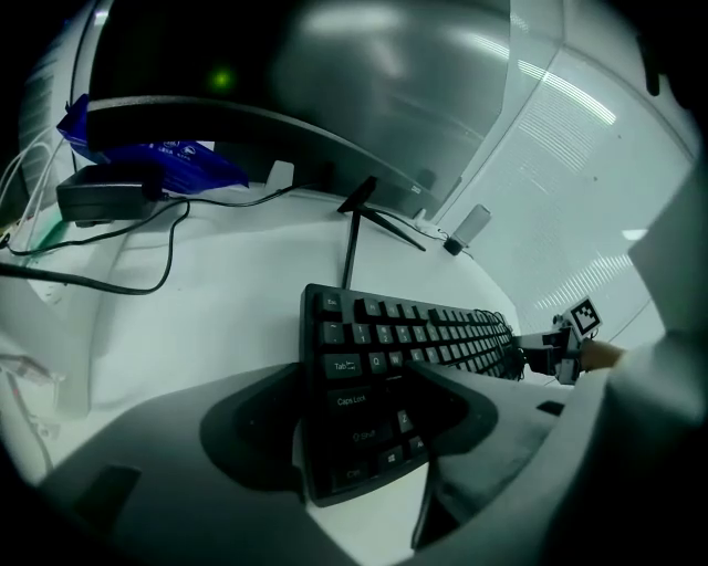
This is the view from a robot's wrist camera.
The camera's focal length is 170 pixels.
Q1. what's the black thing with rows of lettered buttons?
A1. a computer keyboard

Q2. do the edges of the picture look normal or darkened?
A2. darkened, with black corners

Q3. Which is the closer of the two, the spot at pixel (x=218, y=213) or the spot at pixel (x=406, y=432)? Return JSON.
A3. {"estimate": "spot at pixel (x=406, y=432)"}

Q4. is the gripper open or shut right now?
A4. it's open, with a gap between the two jaws.

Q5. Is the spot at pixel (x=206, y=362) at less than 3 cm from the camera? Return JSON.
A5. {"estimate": false}

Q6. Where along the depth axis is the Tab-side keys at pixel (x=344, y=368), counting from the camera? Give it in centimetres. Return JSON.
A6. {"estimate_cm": 9.7}

